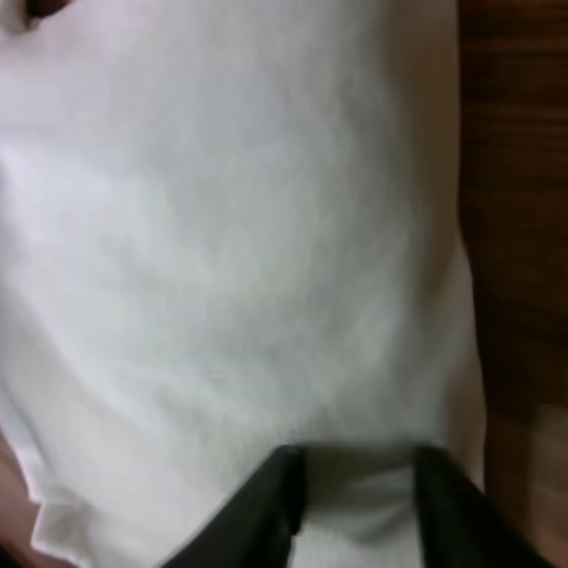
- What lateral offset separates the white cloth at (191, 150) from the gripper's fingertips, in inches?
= left by 1.0
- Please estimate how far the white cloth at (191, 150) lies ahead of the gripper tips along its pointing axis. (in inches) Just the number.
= 0.2
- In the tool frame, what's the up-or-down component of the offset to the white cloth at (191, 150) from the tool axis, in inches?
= up by 2.3
